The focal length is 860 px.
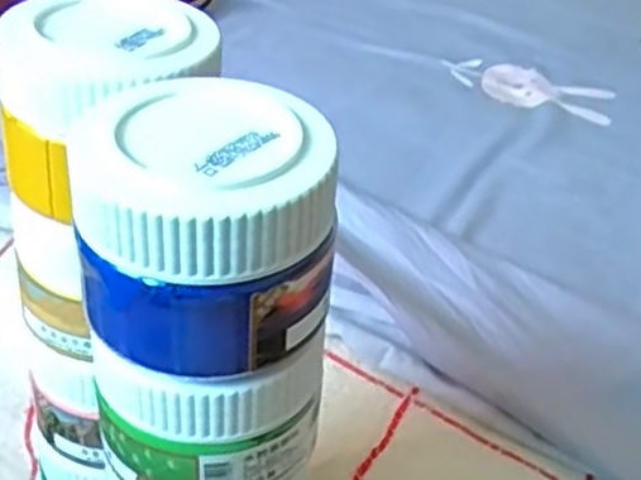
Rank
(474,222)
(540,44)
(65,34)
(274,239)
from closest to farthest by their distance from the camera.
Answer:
(274,239) < (65,34) < (474,222) < (540,44)

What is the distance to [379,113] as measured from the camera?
2.397 feet

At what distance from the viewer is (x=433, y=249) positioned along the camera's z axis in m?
0.56

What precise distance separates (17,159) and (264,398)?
9.7 cm

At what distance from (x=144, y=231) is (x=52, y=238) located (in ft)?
0.28

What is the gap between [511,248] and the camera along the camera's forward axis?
23.45 inches

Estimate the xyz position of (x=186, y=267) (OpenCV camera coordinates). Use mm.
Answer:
(-28, 6, 182)

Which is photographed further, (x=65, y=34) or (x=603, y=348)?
(x=603, y=348)

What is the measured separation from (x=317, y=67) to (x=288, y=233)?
1.946 ft

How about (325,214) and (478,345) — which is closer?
(325,214)

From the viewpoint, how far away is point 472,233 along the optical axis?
60.4 centimetres

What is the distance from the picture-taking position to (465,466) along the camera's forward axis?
0.44 metres

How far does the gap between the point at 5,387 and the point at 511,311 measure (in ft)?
1.01

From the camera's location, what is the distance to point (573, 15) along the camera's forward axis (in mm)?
962

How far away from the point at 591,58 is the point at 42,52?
754 mm

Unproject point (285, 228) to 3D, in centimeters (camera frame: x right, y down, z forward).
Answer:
(-0.8, -0.3, 18.4)

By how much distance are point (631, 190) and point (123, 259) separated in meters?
0.56

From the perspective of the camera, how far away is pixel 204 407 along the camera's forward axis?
21.0 cm

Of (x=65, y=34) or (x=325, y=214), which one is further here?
(x=65, y=34)

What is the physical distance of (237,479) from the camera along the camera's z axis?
0.23 meters

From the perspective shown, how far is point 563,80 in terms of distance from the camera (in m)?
0.84

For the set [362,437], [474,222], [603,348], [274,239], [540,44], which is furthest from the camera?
[540,44]

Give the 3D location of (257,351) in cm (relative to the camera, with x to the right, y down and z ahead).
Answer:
(-1.5, 2.6, 20.1)
